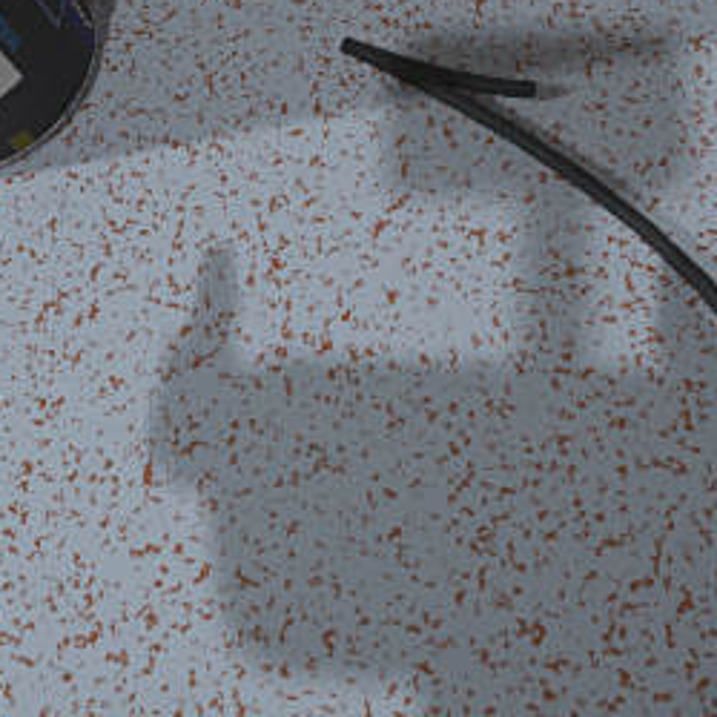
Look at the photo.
- Camera distance of the surface at (669, 437)? Give it in millimeters. A rough figure will do.
- Approximately 168mm.
- Could you estimate how far the surface at (477, 299) is from the camera? Give it in millimeters. A rough figure will do.
- Approximately 180mm.
- what is distance of the surface at (334, 121) to the camera
Give it in millimeters. A rough figure will do.
- Approximately 195mm.
- For the surface at (153, 592) and the surface at (187, 76), which is farther from the camera?
- The surface at (187, 76).
- In this picture, how far from the camera is the surface at (488, 156)? Give it in millimeters. A rough figure will do.
- Approximately 188mm.
- Camera distance of the surface at (408, 428)? Give it in millimeters. A rough figure will do.
- Approximately 175mm.
